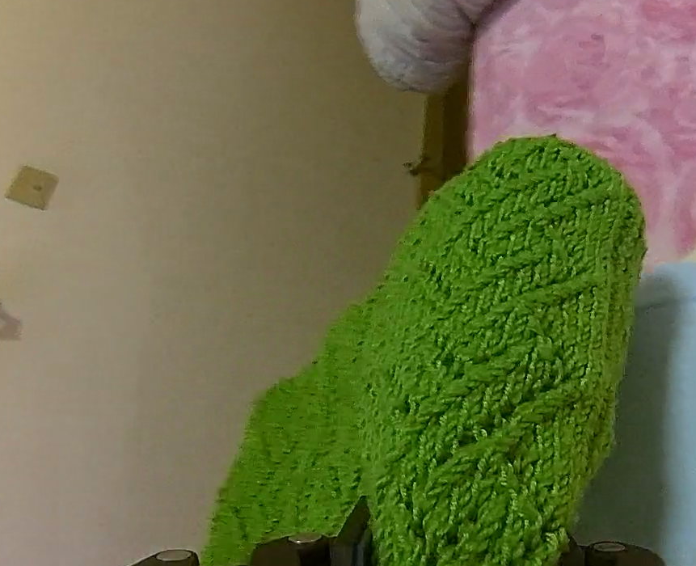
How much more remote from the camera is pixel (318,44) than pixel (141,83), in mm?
Something like 333 millimetres.

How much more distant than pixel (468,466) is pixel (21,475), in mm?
About 836 millimetres further away.

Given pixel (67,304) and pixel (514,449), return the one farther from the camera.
I think pixel (67,304).

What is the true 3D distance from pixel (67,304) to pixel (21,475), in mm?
That's roughly 343 millimetres.

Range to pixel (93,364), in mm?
I'd say 1102 millimetres.

